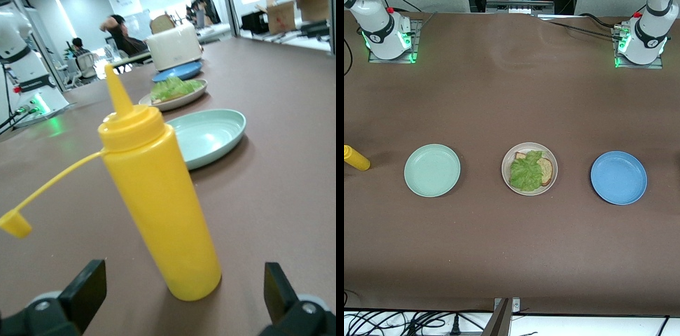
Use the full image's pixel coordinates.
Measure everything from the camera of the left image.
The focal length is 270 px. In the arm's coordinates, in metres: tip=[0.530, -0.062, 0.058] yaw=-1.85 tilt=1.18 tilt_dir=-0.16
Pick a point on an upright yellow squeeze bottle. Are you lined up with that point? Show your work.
Upright yellow squeeze bottle: pixel (158, 203)
Where the gripper would land if lowered straight down: (214, 322)
Offset right in the image ≈ -0.007 m
Offset up in the image ≈ 0.020 m
Image right, in the arm's axes = (cos(yaw), sin(yaw)) = (cos(-1.85), sin(-1.85)) = (-0.276, -0.961)
Image up, in the arm's axes = (-sin(yaw), cos(yaw)) = (0.961, -0.276)
Move = offset right × image right + offset up × image up = -0.007 × (-0.276, -0.961) + 0.020 × (0.961, -0.276) = (0.021, 0.001) m
Target = tip + move = (0.530, -0.062) + (0.021, 0.001) = (0.551, -0.061) m
Length of the move = √(0.021² + 0.001²) = 0.021 m
Lined up (within 0.02 m)? 0.021 ≥ 0.02, so no
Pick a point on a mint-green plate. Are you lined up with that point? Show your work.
Mint-green plate: pixel (208, 137)
Where the gripper would land if lowered straight down: (214, 322)
Offset right in the image ≈ 0.004 m
Offset up in the image ≈ 0.317 m
Image right, in the arm's axes = (cos(yaw), sin(yaw)) = (cos(-1.85), sin(-1.85)) = (-0.276, -0.961)
Image up, in the arm's axes = (-sin(yaw), cos(yaw)) = (0.961, -0.276)
Move = offset right × image right + offset up × image up = 0.004 × (-0.276, -0.961) + 0.317 × (0.961, -0.276) = (0.304, -0.091) m
Target = tip + move = (0.530, -0.062) + (0.304, -0.091) = (0.834, -0.153) m
Length of the move = √(0.304² + (-0.091)²) = 0.317 m
Lined up (within 0.02 m)? 0.317 ≥ 0.02, so no
